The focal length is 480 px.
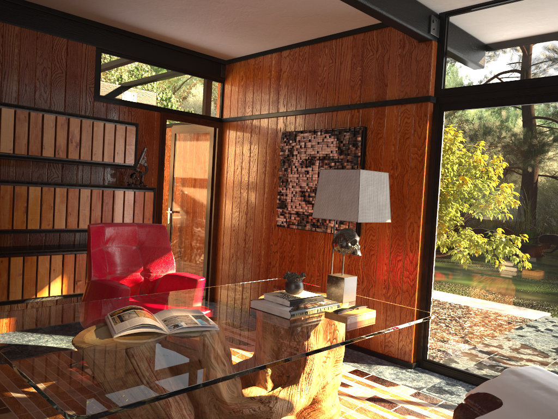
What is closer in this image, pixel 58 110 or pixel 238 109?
pixel 58 110

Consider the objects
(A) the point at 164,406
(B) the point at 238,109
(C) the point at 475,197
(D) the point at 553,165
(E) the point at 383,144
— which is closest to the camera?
(A) the point at 164,406

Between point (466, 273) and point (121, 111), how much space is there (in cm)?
317

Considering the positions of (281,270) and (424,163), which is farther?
(281,270)

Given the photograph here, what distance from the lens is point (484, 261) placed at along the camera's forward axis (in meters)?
3.24

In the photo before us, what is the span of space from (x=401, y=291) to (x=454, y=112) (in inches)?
53.0

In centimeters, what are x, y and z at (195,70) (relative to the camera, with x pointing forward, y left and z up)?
(484, 84, 139)

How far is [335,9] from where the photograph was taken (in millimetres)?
3527

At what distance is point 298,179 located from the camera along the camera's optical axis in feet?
14.0

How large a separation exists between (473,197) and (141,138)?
291 centimetres

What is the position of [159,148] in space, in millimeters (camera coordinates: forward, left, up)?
(4610, 1141, 585)

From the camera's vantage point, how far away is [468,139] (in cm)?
333

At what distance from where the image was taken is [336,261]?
4027 millimetres

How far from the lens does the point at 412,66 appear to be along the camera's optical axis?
11.7 ft

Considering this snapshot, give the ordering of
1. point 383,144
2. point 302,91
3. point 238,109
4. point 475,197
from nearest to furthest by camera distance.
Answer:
point 475,197 < point 383,144 < point 302,91 < point 238,109

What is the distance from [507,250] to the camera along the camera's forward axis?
3139mm

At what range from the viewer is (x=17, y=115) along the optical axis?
344 cm

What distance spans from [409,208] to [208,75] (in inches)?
102

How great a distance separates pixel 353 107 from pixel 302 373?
225 centimetres

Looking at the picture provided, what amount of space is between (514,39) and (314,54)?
166 centimetres

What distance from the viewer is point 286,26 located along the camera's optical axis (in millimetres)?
3942

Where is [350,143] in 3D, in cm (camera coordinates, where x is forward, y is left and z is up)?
(388, -57, 53)

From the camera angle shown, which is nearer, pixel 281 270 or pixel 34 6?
pixel 34 6
